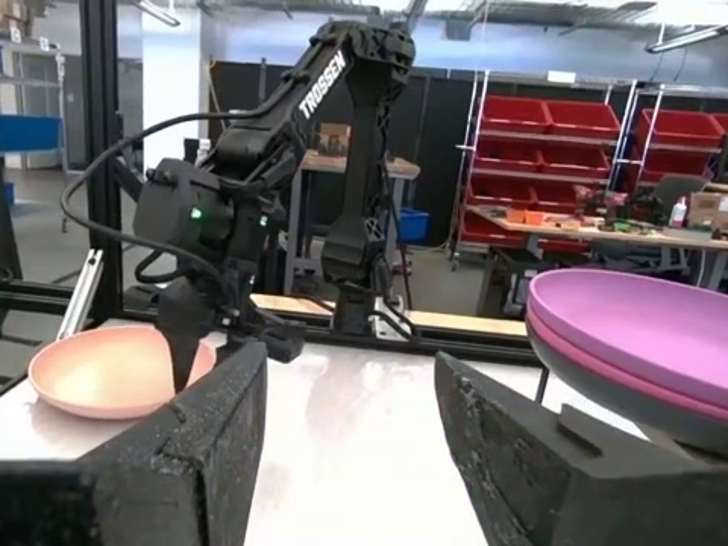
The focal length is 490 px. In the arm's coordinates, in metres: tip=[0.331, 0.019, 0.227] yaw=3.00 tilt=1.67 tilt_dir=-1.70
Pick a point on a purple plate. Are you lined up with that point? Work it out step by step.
Purple plate: at (690, 338)
Where the gripper would land if lowered straight down: below the image
Gap right in the image ≈ 0.282 m
Gap up in the image ≈ 0.232 m
Image right, in the arm's axes = (cos(yaw), sin(yaw)) = (cos(3.00), sin(3.00)) = (-0.990, 0.141)
Image up, in the arm's axes = (-sin(yaw), cos(yaw)) = (-0.141, -0.990)
Move = gap right × image right + gap up × image up = 0.282 × (-0.990, 0.141) + 0.232 × (-0.141, -0.990) = (-0.312, -0.190) m
Goal = tip + move = (0.331, 0.019) + (-0.312, -0.190) = (0.019, -0.171) m
Length of the move = √((-0.312)² + (-0.190)²) = 0.365 m
Lined up (within 0.02 m)? 0.365 ≥ 0.02, so no
